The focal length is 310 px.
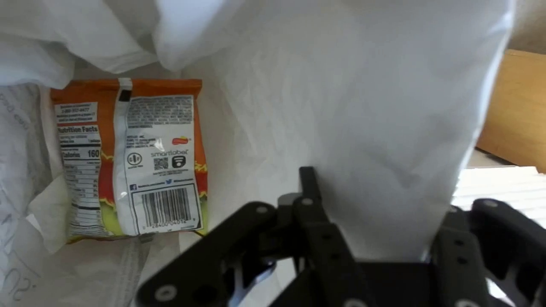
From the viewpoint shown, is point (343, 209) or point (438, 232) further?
point (343, 209)

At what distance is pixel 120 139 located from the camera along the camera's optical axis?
0.737ft

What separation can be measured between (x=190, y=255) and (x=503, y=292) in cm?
10.1

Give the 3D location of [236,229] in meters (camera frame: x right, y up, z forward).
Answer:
(-0.013, -0.026, 0.107)

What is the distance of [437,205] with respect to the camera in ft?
0.373

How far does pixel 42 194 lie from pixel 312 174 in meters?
0.194

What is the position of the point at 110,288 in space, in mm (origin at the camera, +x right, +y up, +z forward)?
(-120, -98, 229)

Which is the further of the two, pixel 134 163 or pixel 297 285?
pixel 134 163

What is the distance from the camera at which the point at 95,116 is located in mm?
220

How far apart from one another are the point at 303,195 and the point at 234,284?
5.0 cm

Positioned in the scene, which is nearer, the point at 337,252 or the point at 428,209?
the point at 337,252

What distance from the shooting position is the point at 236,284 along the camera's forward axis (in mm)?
101

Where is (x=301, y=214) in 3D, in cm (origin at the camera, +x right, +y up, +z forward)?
(1.0, -2.2, 11.7)

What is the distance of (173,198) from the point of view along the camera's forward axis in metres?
0.236

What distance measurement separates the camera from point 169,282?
0.084m

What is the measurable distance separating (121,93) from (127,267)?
132mm

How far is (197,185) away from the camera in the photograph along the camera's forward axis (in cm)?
24.0

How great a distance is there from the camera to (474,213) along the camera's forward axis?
4.61 inches

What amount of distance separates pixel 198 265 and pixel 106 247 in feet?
0.684

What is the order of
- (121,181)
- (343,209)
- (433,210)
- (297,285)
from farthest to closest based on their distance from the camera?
(121,181), (343,209), (433,210), (297,285)

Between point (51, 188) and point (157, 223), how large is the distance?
0.252 ft

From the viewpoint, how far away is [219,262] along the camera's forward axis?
91 millimetres

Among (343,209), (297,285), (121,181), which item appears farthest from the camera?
(121,181)
